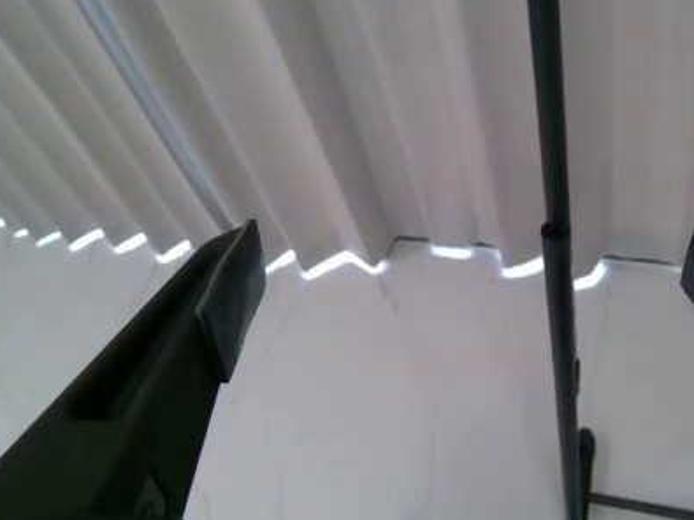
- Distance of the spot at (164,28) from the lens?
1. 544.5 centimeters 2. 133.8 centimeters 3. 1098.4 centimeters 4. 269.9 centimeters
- 2.
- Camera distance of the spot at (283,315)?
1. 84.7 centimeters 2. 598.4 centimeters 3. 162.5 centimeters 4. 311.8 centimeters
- 3.
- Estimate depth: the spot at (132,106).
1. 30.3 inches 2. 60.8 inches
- 2.
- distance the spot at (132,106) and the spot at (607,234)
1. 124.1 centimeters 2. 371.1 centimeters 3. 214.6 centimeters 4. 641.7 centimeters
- 1.
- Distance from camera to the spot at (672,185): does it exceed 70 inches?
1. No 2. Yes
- 1.
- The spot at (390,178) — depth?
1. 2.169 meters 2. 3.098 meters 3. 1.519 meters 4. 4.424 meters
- 3.
